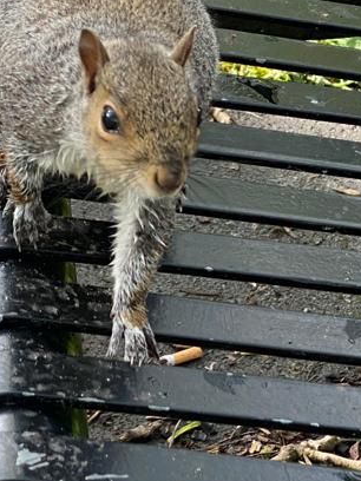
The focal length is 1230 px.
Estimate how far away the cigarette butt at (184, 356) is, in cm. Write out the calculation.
Edge pixels: (160, 362), (202, 352)
Actual size ≈ 2.4 cm
Size in pixels = √((202 − 160)² + (362 − 352)²) = 43 px
Depth = focal length × actual size / size in pixels = 1230 × 2.4 / 43 = 68.7 cm
